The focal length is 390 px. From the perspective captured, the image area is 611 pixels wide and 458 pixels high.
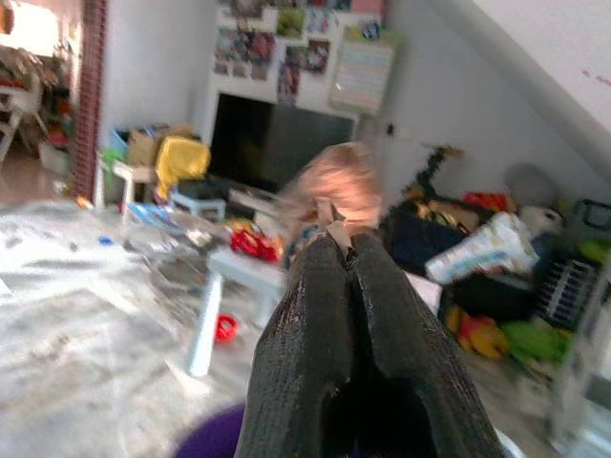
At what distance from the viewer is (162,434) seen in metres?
1.076

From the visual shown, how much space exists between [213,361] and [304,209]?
1.420 m

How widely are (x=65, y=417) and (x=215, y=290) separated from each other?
52.1 cm

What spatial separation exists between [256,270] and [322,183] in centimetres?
109.0

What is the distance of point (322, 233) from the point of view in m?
0.100

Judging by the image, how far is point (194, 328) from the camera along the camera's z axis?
61.42 inches

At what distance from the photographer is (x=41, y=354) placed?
125.9 centimetres

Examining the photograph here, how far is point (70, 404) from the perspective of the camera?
1105 millimetres

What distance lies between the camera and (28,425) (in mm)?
1023

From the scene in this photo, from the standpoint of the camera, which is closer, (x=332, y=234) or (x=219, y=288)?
(x=332, y=234)

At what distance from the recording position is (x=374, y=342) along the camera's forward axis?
6.0cm

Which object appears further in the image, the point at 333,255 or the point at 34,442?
the point at 34,442

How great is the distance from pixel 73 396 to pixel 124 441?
0.761 feet

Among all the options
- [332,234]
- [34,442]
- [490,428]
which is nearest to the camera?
[490,428]

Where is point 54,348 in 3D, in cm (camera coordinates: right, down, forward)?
(-84.0, 41.6, 129.4)

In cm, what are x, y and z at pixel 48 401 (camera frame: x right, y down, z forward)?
(-73.1, 50.2, 109.9)

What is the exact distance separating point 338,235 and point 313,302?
1.38 inches

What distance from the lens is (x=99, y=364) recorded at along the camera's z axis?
1.272 meters

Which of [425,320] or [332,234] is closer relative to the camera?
[425,320]

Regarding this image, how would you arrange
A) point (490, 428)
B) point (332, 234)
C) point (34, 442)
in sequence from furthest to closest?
point (34, 442)
point (332, 234)
point (490, 428)

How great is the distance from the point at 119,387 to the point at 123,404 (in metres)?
0.070

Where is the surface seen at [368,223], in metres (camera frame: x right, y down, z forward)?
(0.020, 0.000, 0.123)

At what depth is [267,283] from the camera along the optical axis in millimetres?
1132
